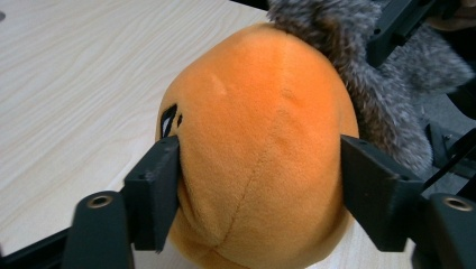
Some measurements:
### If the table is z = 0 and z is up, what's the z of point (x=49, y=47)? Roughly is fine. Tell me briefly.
Point (x=49, y=47) is 0 cm above the table.

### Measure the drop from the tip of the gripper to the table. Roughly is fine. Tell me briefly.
To bring its tips level with the table, the hand must descend 8 cm.

